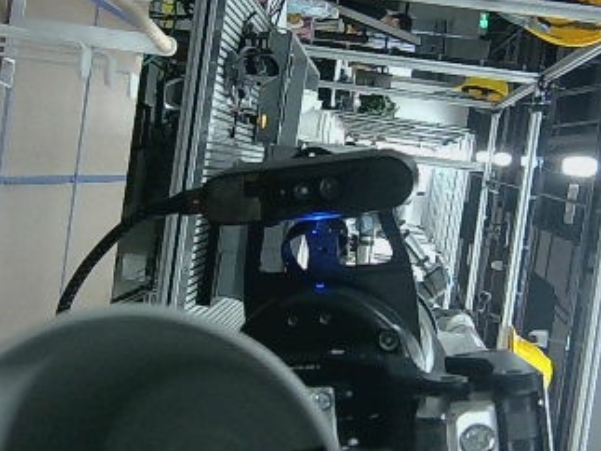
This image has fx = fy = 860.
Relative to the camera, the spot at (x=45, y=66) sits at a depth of 98.7 cm.
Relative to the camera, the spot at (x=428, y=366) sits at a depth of 29.7 cm.
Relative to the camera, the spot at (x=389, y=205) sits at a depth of 34.3 cm.
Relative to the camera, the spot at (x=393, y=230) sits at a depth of 34.9 cm.
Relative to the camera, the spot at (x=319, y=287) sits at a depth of 33.1 cm.
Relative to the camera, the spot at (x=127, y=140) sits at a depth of 134.8 cm.
